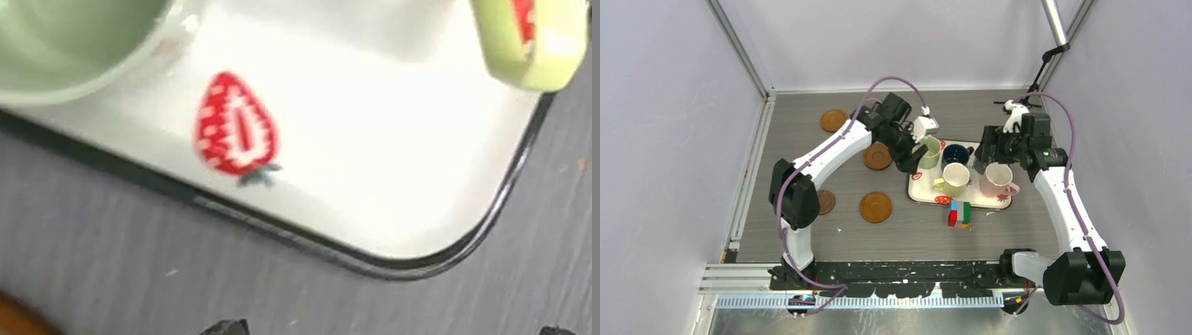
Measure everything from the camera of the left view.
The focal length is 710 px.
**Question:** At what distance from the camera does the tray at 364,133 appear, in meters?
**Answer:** About 0.29 m from the camera.

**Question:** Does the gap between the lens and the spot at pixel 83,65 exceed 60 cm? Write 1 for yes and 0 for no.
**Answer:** 0

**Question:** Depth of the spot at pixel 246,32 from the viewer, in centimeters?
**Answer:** Somewhere near 28 cm.

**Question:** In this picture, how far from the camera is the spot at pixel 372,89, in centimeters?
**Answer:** Estimated at 29 cm.

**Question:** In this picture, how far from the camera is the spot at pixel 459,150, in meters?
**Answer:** It's roughly 0.29 m from the lens.

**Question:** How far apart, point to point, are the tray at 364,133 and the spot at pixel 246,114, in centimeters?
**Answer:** I'd say 5 cm.

